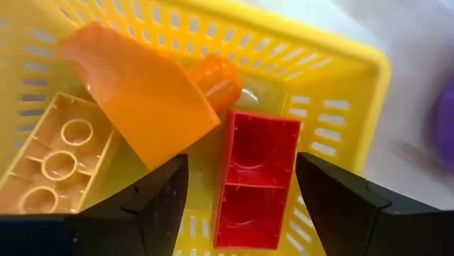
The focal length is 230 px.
1. Of the red block @ <260, 137> and the orange block @ <153, 103>, which would the gripper's fingertips have to travel farther to reach?
the orange block
2. i'm wondering: would 11 mm forward take the fingertips past the yellow basket @ <316, 75>? (yes/no)
no
3. In the photo, is the orange block @ <153, 103> further right or further left than the yellow basket @ <316, 75>?
left
4. To head to the yellow basket @ <316, 75>, should the red block @ <260, 137> move down or up in the image?
up
